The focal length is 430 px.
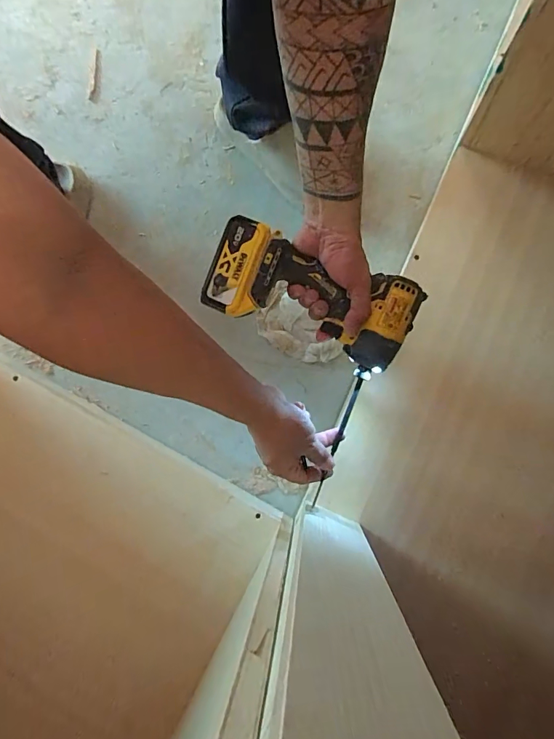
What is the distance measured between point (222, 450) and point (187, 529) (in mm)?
133

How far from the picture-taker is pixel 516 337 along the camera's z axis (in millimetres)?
614

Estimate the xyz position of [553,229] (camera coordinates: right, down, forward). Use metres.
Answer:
(0.413, -0.209, 0.635)

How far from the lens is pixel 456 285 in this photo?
62.5cm

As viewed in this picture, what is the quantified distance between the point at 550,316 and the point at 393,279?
27.6cm

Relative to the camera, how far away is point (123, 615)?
0.608 meters

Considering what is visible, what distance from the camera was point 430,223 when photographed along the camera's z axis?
63.8 cm

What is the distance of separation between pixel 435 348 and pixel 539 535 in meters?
0.289

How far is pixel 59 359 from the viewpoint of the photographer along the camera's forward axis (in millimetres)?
282

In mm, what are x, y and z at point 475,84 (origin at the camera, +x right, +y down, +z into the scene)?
(340, -489, 731)

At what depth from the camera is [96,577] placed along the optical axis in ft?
2.050

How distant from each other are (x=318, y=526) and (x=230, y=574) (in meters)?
0.138

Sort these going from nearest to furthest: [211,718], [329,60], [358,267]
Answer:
[329,60], [358,267], [211,718]

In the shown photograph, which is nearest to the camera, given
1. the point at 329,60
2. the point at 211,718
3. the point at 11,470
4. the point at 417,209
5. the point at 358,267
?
the point at 329,60

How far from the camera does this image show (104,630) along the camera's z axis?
608mm

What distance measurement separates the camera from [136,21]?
0.813 metres

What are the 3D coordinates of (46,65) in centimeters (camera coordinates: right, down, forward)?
(-43.9, -58.1, 81.4)

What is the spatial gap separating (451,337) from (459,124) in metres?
0.395

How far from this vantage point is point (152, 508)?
624 millimetres

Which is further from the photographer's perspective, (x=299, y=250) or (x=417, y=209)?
(x=417, y=209)

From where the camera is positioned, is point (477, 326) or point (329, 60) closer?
point (329, 60)

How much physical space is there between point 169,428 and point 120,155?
1.650ft

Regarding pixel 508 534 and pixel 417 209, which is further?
pixel 417 209
